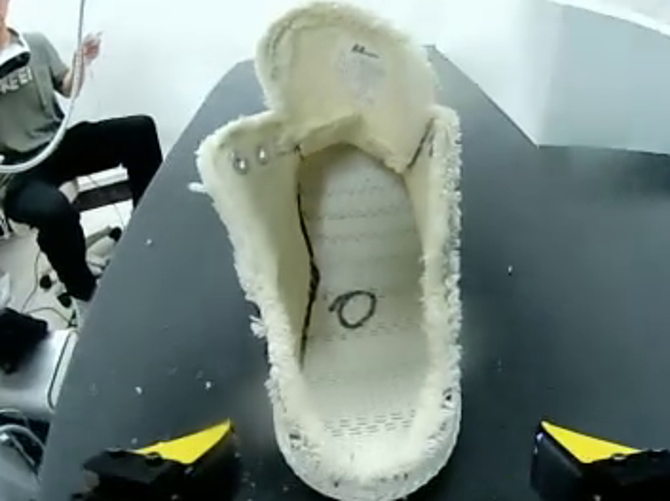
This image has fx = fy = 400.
### Can I get the width of the shoe @ (352,278)?
8.3 cm

### Tell me the distance from the camera to the shoe @ (352,278).
21.4 cm

